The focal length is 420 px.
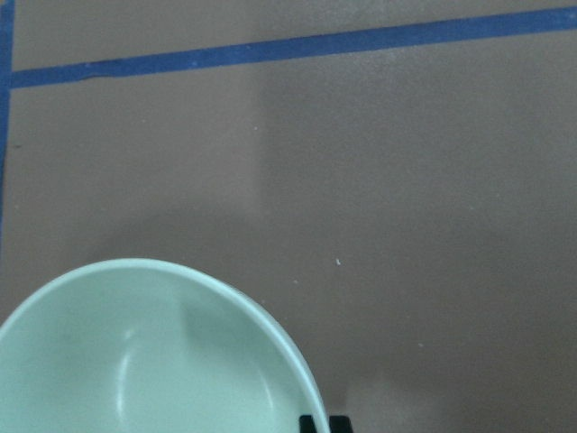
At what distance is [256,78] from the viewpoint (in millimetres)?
200

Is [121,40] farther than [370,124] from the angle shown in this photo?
Yes

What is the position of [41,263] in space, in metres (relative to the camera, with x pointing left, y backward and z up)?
(0.128, -0.214, -0.025)

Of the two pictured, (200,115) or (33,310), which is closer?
(33,310)

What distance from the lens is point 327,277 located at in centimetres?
18.5

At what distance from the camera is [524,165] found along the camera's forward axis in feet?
0.572

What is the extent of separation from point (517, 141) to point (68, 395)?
22.5 centimetres

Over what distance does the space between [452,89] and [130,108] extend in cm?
15.5

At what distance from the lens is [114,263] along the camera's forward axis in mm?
175

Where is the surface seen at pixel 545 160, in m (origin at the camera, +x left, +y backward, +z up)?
(-0.107, -0.173, 0.023)

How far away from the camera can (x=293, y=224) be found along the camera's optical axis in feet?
0.625

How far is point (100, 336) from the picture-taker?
0.187 m

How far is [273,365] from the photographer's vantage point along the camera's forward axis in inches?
7.11

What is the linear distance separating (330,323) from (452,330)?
0.051 m

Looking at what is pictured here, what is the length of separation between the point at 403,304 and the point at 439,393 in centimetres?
3.9

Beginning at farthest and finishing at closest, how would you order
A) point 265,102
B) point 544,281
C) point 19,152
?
point 19,152 > point 265,102 > point 544,281

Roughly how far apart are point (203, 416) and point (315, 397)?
5.8 centimetres

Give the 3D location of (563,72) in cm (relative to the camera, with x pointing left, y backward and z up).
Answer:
(-11.5, -17.5, 6.0)

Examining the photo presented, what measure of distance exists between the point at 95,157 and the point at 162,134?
38mm

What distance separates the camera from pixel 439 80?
0.184 metres

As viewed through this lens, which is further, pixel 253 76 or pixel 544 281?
pixel 253 76

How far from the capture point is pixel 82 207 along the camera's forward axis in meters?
0.212

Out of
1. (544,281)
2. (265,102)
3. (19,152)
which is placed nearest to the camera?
(544,281)
